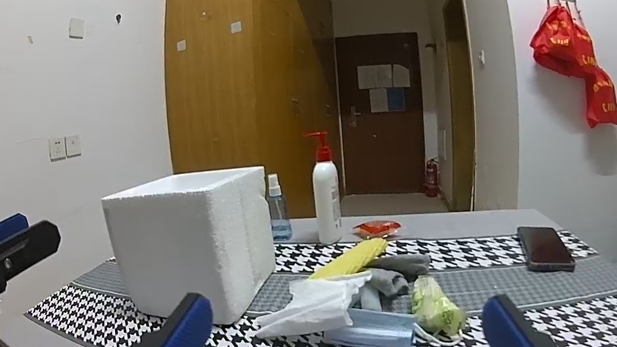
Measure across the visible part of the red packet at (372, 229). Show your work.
Actual span ≈ 8.9 cm
Endpoints: (353, 231), (400, 227)
Apparent span = √((400 - 353)² + (231 - 227)²) = 47 px
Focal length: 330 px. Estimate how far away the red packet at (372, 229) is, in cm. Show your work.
Distance = focal length · actual span / apparent span = 330 · 8.9 / 47 = 62.5 cm
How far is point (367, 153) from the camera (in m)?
4.067
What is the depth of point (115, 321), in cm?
33.4
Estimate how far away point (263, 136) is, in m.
1.662
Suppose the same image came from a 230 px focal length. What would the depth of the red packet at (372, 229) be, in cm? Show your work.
Distance = focal length · actual span / apparent span = 230 · 8.9 / 47 = 43.6 cm
